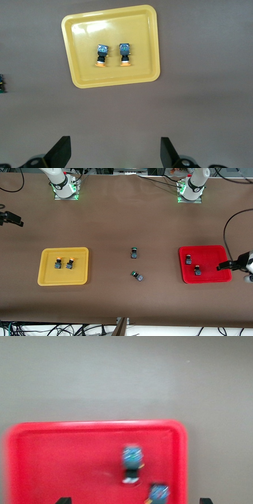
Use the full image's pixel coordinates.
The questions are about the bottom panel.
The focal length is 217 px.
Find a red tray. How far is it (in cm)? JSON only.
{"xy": [60, 463], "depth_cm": 41.5}
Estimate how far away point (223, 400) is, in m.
0.469
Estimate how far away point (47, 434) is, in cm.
40.7
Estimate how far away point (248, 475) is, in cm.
49.2
